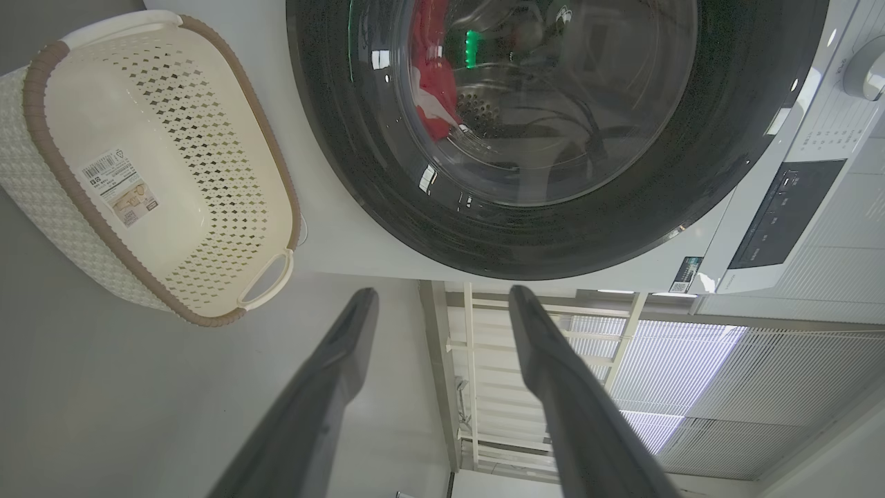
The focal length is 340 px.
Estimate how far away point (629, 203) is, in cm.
39.2
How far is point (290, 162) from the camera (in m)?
0.478
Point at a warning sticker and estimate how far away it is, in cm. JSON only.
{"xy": [108, 173], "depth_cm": 37.9}
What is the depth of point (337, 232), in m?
0.542
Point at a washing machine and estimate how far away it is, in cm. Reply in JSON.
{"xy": [579, 144], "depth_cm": 41.9}
